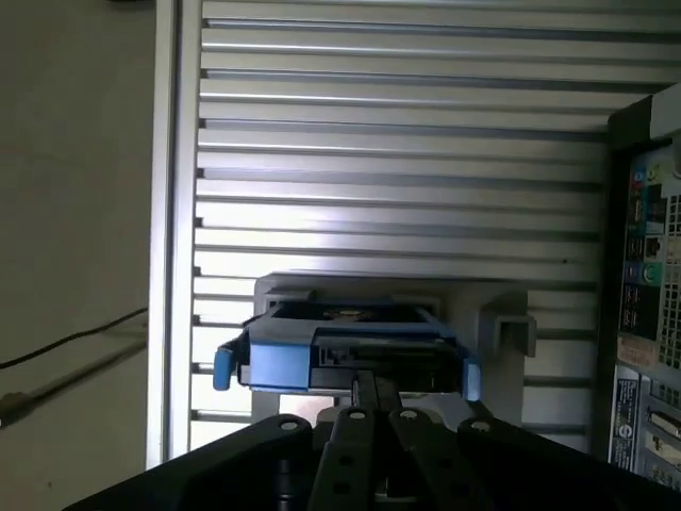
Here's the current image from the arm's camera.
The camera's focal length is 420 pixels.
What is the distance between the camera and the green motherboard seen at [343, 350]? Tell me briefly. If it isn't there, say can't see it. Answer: can't see it
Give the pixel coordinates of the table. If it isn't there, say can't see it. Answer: [371, 127]
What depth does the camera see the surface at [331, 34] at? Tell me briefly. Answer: Depth: 331mm.
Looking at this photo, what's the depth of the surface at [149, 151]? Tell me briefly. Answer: It's roughly 1139mm from the lens.
